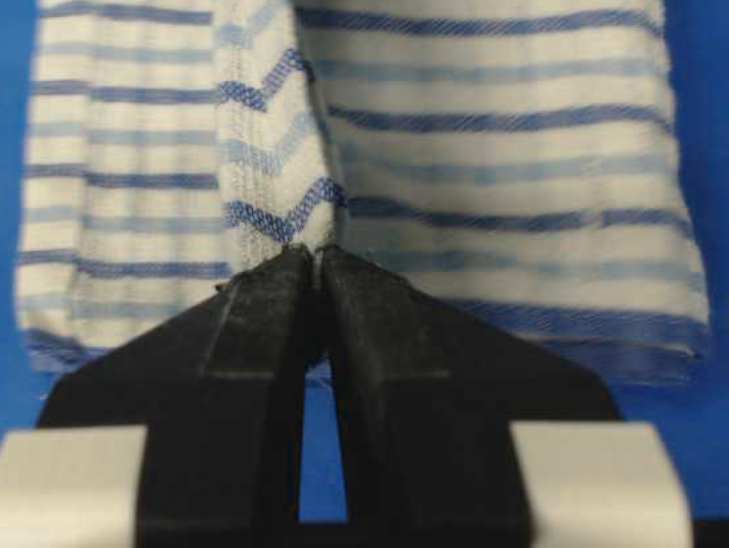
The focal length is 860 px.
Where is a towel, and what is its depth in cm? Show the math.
Position in the image: (427, 90)
Endpoints: (28, 146), (676, 146)
Size in the image = 676 - 28 = 648 px
Real size ≈ 18.0 cm
Depth = focal length · real size / size in the image = 860 · 18.0 / 648 = 23.9 cm
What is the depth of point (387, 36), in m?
0.246
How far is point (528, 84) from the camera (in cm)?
24.1
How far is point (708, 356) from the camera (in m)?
0.219
